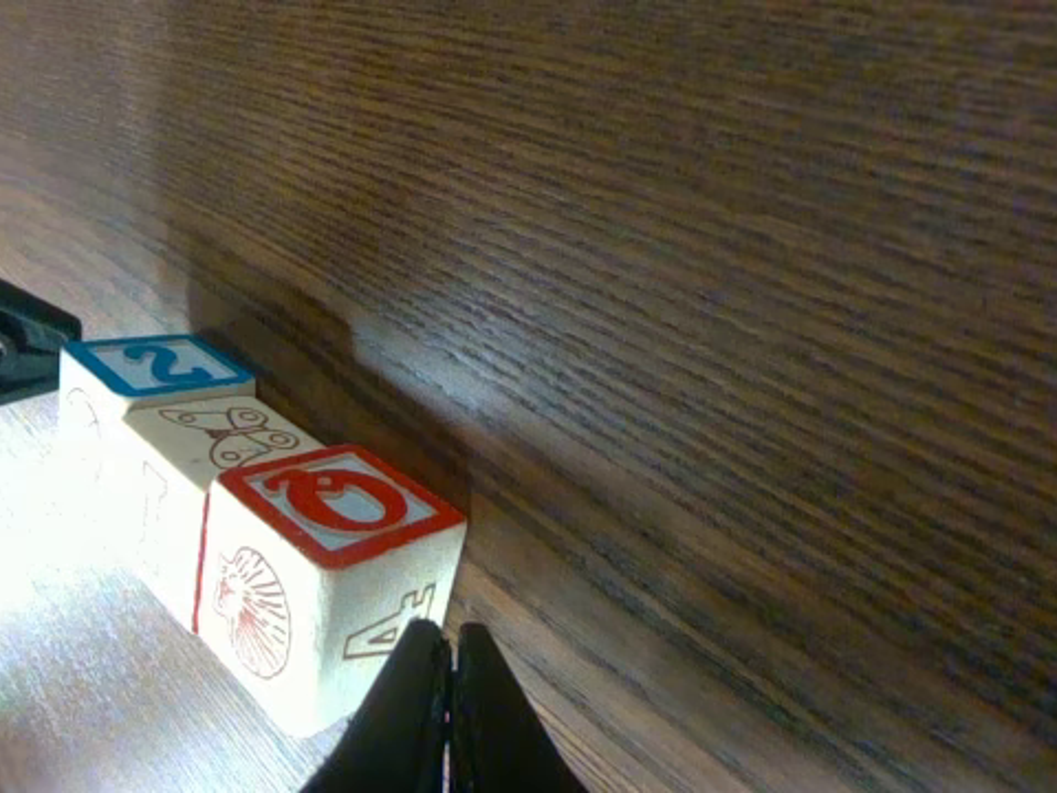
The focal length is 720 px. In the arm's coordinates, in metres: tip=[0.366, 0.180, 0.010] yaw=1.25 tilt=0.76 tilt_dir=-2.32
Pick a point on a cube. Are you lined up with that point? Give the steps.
Cube: pixel (333, 540)
Where the gripper would land if it went straight down: (529, 606)
Error right in the image ≈ -0.019 m
Error up in the image ≈ 0.013 m
Image right, in the arm's axes = (cos(yaw), sin(yaw)) = (cos(1.25), sin(1.25)) = (0.315, 0.949)
Image up, in the arm's axes = (-sin(yaw), cos(yaw)) = (-0.949, 0.315)
Move = error right × image right + error up × image up = -0.019 × (0.315, 0.949) + 0.013 × (-0.949, 0.315) = (-0.018, -0.014) m
Target = tip + move = (0.366, 0.180) + (-0.018, -0.014) = (0.348, 0.166) m
Distance to move = √((-0.018)² + (-0.014)²) = 0.023 m
Lined up (within 0.02 m)? 0.023 ≥ 0.02, so no
